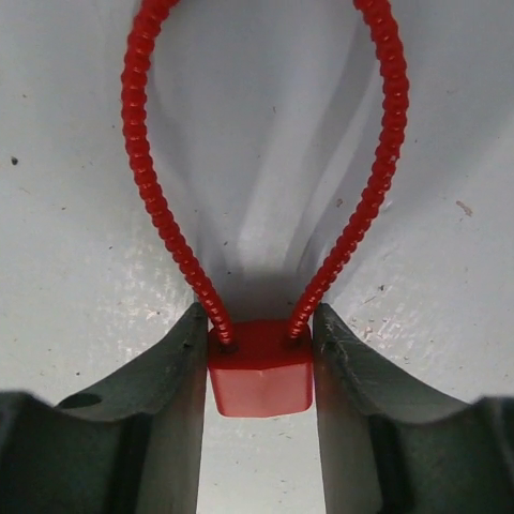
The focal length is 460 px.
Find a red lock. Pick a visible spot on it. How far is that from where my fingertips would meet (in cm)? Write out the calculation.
Where the fingertips would meet: pixel (265, 316), depth ≈ 14.9 cm
Red lock: pixel (261, 368), depth ≈ 13.5 cm
Ahead = object depth - fingertip depth = 13.5 - 14.9 = -1.4 cm
Right of the fingertips ≈ -0.1 cm
Down from the fingertips ≈ 1.4 cm
Distance = √(ahead² + right² + down²) = √((-1.4)² + (-0.1)² + 1.4²) = 2.0 cm
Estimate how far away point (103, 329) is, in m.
0.153
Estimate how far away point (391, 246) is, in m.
0.137
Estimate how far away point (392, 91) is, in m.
0.099
